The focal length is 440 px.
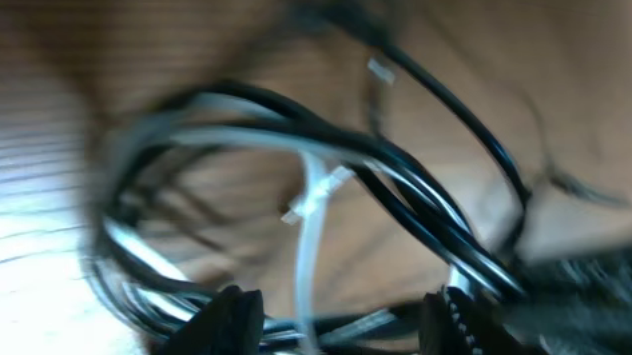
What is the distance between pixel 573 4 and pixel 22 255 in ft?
1.238

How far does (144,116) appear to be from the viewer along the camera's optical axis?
6.27 inches

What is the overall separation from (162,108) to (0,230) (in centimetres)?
6.3

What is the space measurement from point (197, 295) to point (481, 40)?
21.8cm

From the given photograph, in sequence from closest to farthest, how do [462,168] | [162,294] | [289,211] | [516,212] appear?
[162,294], [289,211], [462,168], [516,212]

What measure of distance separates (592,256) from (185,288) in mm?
149

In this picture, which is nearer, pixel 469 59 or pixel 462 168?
pixel 469 59

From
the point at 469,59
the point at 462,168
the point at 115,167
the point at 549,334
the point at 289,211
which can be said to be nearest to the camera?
the point at 549,334

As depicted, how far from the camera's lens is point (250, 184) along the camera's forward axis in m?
0.193

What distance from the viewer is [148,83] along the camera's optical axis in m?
0.157

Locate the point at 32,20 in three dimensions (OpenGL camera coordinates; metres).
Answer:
(-0.085, 0.047, -0.133)

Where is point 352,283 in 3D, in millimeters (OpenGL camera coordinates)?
(21, -61, -251)

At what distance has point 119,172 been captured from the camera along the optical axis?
0.160 meters

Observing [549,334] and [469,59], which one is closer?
[549,334]

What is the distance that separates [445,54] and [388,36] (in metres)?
0.048

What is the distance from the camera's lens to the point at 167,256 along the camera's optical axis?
7.08 inches

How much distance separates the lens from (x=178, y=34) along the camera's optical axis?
0.157 meters

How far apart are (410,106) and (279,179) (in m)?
0.090

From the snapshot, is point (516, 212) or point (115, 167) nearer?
point (115, 167)

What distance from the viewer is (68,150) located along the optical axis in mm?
148

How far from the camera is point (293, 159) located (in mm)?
203

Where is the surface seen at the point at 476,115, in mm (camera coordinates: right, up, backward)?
(106, 41, -279)

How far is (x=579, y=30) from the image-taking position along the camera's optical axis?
0.334 m
